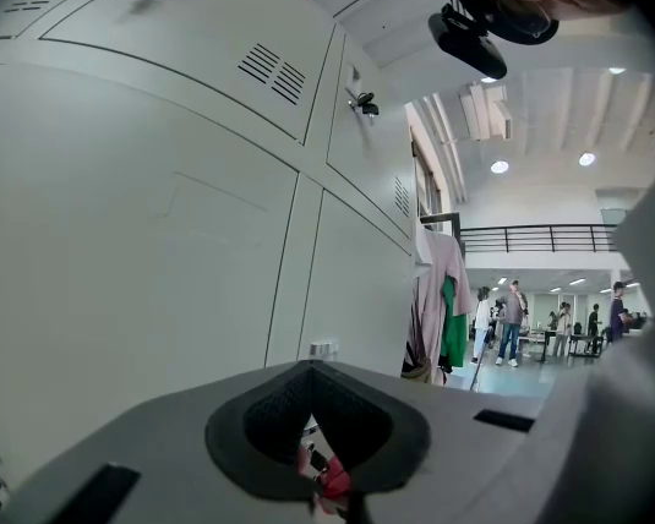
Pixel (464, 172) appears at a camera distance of 158 inches.
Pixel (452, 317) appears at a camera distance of 34 inches.
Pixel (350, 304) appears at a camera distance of 8 inches.
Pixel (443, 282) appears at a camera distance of 37 inches.
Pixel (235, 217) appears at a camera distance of 4 inches.
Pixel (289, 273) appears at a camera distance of 6 inches.
